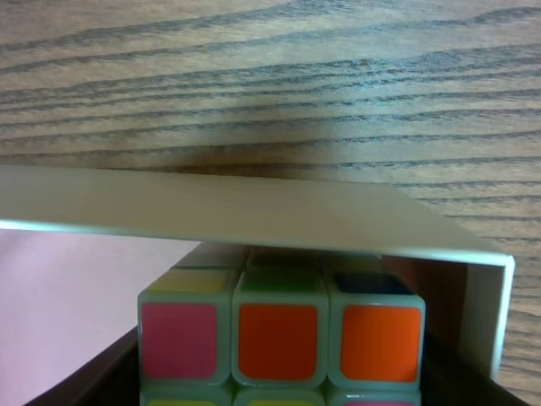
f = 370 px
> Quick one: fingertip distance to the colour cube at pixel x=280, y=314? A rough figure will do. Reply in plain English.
Looks like 3 centimeters.
